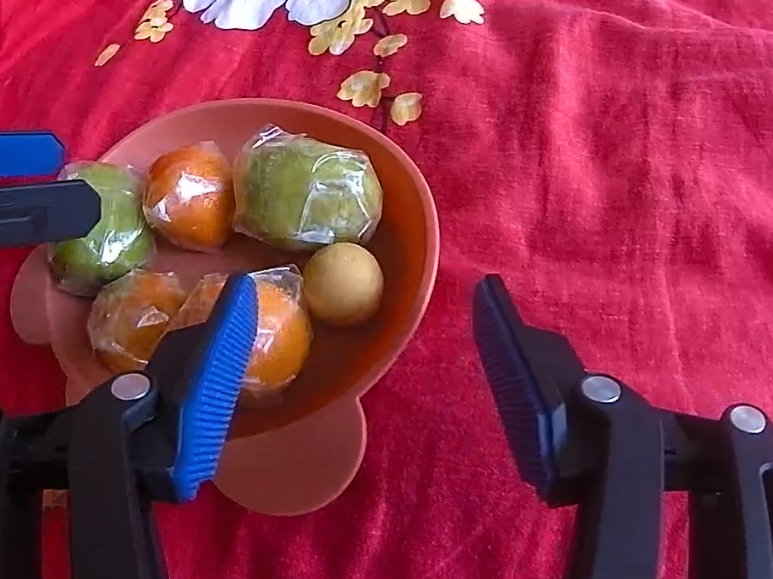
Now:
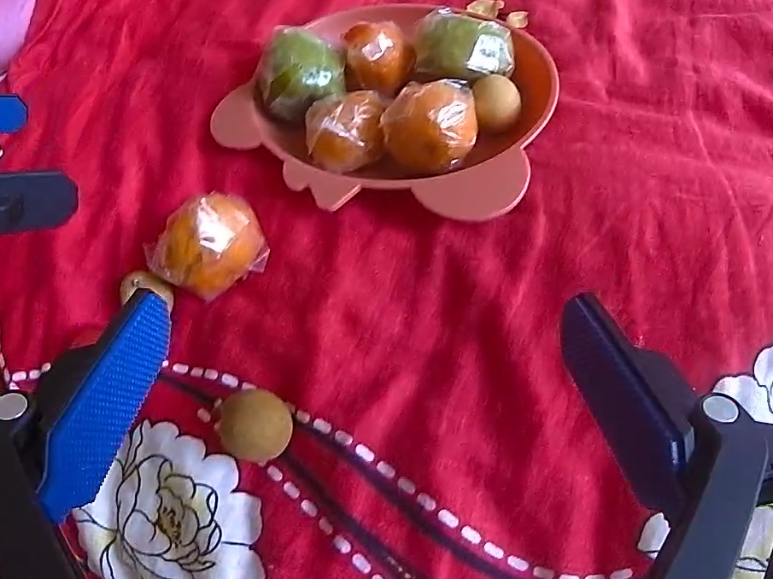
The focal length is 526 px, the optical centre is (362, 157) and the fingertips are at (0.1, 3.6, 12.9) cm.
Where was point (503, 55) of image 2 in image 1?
[355, 207]
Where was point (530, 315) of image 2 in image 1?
out of view
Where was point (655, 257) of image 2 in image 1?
out of view
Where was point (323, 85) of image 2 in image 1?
[111, 262]
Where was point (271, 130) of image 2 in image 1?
[64, 317]
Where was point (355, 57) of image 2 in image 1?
[151, 216]
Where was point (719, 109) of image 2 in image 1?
[708, 260]
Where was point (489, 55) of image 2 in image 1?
[331, 213]
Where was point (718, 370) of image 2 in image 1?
out of view
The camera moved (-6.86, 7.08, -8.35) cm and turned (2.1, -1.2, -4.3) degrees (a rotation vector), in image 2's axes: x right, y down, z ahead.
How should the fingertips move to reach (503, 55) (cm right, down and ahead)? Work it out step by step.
In image 1: (355, 207)
Lens distortion: small
With the camera's turn undone = (355, 207) rotated by (-2.1, 1.2, 4.3) degrees = (362, 226)
Parallax in y = 226 - 55 = 171 px
Pixels from centre = 226 - 157 = 69 px
Depth = (focal length × move down - pixels from centre × move ahead) / parallax = (526 × 7.08 - 69 × (-8.35)) / 171 = (3724.08 - (-576.15)) / 171 = 4300.23 / 171 = 25.1 cm
Right of the camera ≈ 7.0 cm
Down from the camera ≈ -5.1 cm
Offset = (right, down, depth) - fingertips = (7.0, -5.1, 25.1) - (0.1, 3.6, 12.9) = (6.9, -8.7, 12.2) cm
Between the fingers? no
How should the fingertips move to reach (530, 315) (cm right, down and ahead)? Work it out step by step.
In image 1: out of view, so can't triangulate
Depth ≈ 17.1 cm
Right of the camera ≈ 5.9 cm
Down from the camera ≈ 5.5 cm
Offset = (right, down, depth) - fingertips = (5.9, 5.5, 17.1) - (0.1, 3.6, 12.9) = (5.8, 1.9, 4.2) cm
Between the fingers? no
